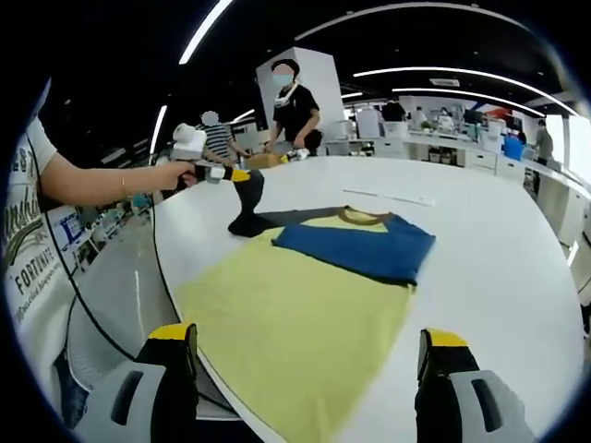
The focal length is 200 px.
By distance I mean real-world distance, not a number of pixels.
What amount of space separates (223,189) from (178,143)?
30.48 inches

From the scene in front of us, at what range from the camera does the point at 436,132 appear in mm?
3602

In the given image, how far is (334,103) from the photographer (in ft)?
8.553

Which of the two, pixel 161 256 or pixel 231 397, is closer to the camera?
pixel 231 397

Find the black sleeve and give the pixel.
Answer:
(247, 207)

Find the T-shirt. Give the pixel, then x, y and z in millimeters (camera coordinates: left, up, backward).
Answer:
[295, 305], at (12, -92, -260)

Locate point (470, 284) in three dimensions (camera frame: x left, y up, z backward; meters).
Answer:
(-0.248, -0.069, -0.209)

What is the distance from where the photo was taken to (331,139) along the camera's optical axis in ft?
8.539

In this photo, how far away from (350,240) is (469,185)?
580 mm

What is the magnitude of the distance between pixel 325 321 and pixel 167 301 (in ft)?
1.017

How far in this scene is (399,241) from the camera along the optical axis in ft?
1.073

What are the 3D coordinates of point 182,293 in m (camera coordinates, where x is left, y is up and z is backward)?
(0.236, -0.105, -0.314)

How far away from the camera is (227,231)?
515 millimetres

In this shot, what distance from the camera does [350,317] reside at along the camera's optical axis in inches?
8.84

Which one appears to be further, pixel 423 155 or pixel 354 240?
pixel 423 155

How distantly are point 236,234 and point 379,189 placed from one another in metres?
0.450

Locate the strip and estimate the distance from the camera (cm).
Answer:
[388,197], 52.3 cm

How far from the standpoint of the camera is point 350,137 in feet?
7.644

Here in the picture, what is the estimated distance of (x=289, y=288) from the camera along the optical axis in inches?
11.39

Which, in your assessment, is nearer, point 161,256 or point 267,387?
point 267,387
